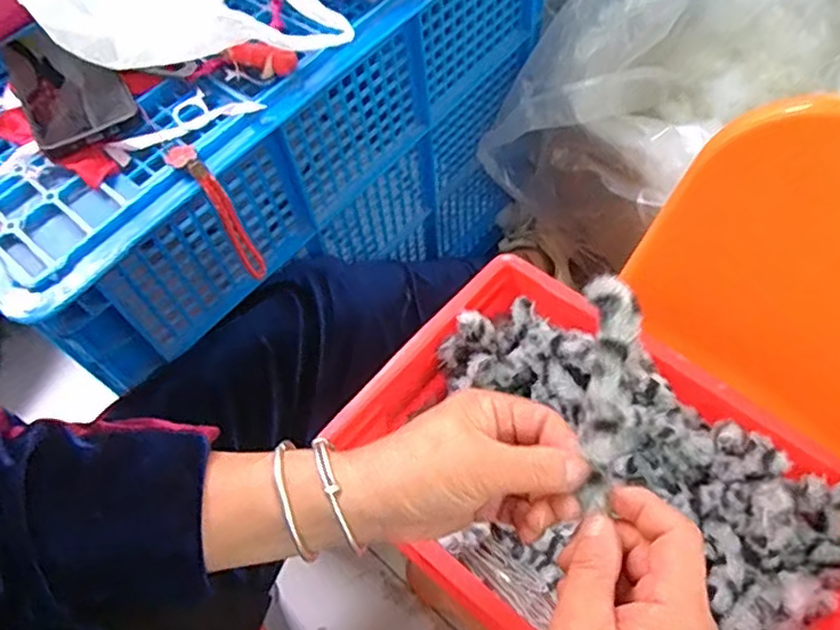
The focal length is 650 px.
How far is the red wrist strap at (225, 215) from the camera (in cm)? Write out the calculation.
Endpoints: (173, 146), (265, 272)
Real span ~ 12.9 cm
Span in pixels = sqrt((265 - 173)**2 + (272 - 146)**2) = 156 px
Depth = focal length * real span / span in pixels = 650 * 12.9 / 156 = 53.8 cm
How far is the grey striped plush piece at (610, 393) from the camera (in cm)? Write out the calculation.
Endpoints: (615, 275), (603, 511)
Real span ~ 12.0 cm
Span in pixels = sqrt((615 - 603)**2 + (511 - 275)**2) = 236 px
Depth = focal length * real span / span in pixels = 650 * 12.0 / 236 = 33.1 cm
